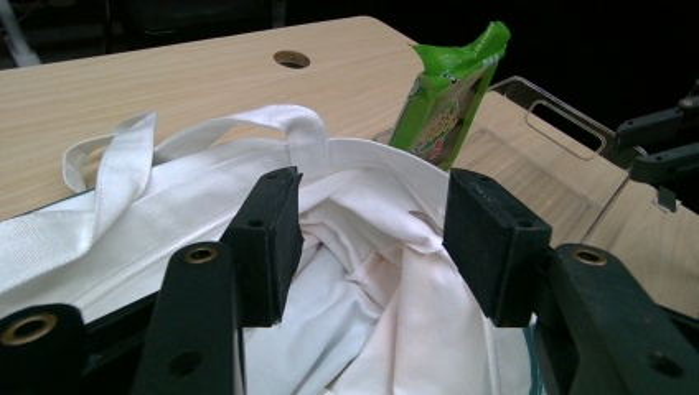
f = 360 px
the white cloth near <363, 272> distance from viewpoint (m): 0.26
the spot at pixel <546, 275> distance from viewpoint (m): 0.07
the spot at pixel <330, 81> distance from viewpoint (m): 0.46
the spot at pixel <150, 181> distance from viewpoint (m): 0.19
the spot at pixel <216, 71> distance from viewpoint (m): 0.42
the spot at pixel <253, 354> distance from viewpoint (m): 0.20
